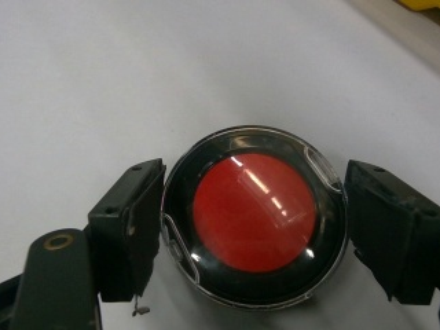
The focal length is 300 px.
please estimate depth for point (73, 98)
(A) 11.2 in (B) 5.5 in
B
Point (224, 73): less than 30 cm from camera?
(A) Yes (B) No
A
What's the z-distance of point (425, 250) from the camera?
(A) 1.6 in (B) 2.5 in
B
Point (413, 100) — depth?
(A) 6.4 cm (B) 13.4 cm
B
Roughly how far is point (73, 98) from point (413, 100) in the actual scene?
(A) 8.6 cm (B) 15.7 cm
B
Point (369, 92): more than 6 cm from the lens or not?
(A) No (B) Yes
B
